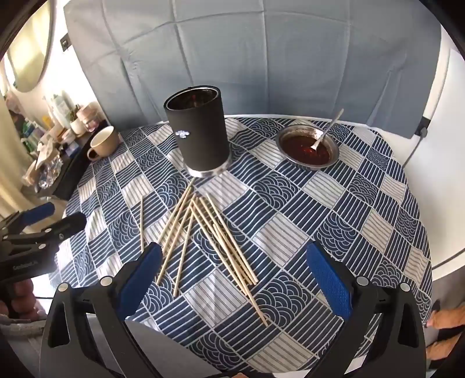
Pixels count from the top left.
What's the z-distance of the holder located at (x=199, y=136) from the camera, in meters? 0.304 meters.
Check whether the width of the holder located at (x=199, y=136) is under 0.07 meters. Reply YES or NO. NO.
